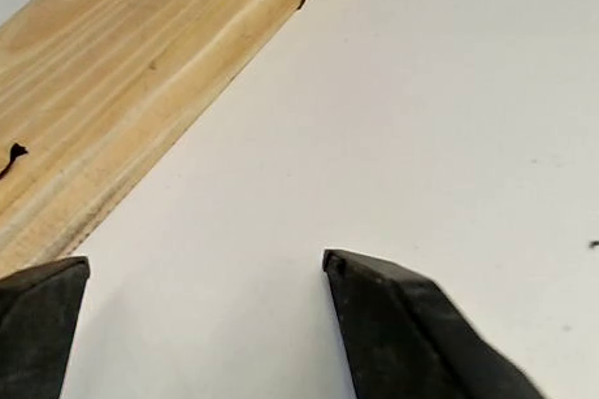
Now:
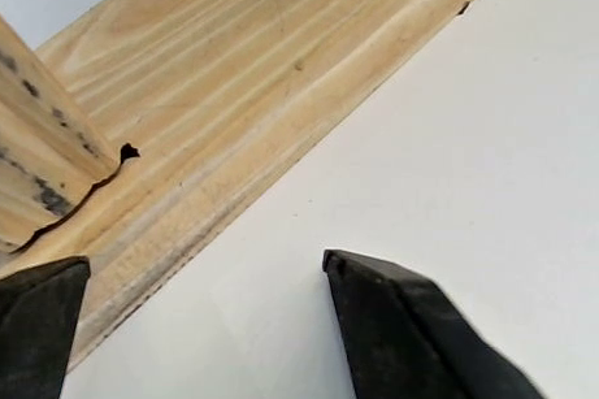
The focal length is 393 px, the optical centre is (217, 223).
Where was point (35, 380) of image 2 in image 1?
on the gripper
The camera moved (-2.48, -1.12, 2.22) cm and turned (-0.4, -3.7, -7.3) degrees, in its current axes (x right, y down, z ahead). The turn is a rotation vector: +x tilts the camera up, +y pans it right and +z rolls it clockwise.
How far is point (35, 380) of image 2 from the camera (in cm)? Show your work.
Match in image 1: it moves with the camera, so can't triangulate
Depth by eye ≈ 7.5 cm
